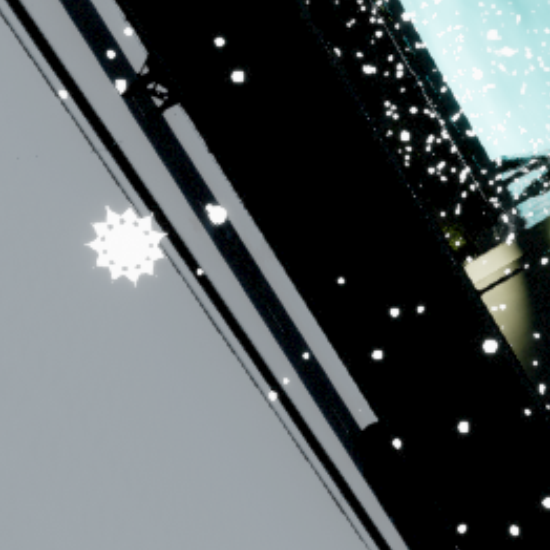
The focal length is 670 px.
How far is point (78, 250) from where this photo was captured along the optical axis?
304 inches

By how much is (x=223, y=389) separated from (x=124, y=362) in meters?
2.55

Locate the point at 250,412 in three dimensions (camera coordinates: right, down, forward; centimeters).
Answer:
(-34, 208, 992)

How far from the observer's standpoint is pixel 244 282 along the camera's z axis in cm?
1326

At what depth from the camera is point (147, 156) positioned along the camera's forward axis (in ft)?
39.3

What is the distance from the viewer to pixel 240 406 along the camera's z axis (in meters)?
9.65

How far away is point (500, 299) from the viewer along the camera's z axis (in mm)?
32136

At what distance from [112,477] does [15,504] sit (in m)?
1.28

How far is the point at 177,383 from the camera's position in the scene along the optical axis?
806 centimetres

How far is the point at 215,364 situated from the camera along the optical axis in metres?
9.71

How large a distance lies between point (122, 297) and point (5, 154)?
6.60 feet

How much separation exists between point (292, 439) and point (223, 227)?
17.1 feet

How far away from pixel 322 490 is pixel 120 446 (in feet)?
18.8

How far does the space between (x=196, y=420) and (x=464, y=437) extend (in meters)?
6.73

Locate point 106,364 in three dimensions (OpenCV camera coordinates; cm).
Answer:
(-167, 91, 673)

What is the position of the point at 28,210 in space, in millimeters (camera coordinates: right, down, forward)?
(-2551, -637, 7154)

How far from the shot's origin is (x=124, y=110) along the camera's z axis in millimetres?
12379

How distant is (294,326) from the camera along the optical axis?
1540 centimetres
